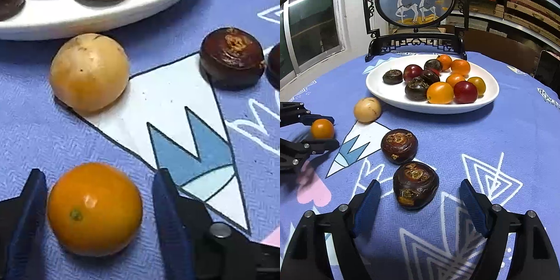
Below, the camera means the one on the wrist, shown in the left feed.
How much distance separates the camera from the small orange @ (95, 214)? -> That's 89 mm.
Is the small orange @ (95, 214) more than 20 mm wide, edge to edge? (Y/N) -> Y
